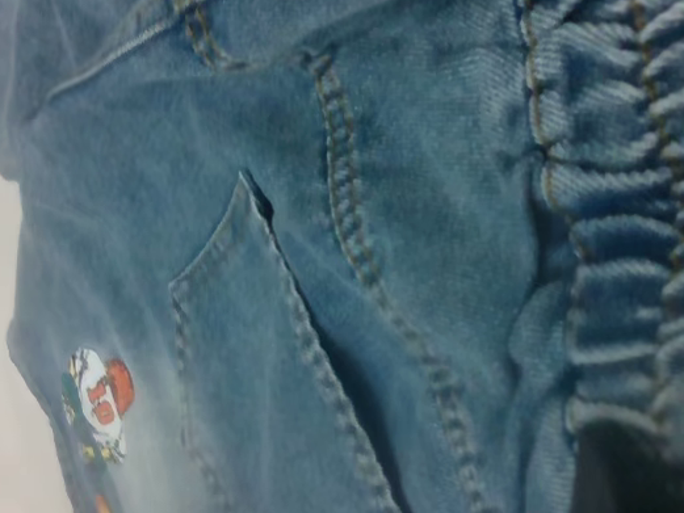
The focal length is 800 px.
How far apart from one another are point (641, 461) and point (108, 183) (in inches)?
9.33

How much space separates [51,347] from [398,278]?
0.327 meters

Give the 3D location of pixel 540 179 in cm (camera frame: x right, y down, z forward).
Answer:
(3.3, -1.3, 13.4)

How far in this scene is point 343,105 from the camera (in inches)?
7.08

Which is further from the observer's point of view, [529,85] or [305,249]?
[305,249]

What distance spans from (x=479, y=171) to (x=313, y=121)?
0.057 m

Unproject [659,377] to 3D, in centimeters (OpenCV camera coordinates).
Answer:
(4.8, 1.8, 12.0)

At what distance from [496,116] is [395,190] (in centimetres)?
3.7

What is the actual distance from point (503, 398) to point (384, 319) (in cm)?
3.7

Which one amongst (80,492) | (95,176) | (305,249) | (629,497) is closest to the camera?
(629,497)

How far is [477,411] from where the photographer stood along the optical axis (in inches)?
6.66

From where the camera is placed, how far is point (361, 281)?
0.183m

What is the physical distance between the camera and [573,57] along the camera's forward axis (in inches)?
4.97

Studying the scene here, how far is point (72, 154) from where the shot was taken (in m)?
0.309

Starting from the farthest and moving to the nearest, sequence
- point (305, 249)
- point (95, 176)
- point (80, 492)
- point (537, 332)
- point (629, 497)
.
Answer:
point (80, 492), point (95, 176), point (305, 249), point (537, 332), point (629, 497)

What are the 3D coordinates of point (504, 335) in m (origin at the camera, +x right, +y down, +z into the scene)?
(0.031, 0.015, 0.152)

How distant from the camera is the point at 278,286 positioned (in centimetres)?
22.7

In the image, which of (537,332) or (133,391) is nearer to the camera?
(537,332)

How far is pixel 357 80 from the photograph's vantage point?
0.173 meters

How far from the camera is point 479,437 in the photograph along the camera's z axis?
171 millimetres

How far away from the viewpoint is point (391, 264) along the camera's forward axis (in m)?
0.174

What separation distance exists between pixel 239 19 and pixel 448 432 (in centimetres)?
10.4

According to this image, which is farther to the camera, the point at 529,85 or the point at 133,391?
the point at 133,391
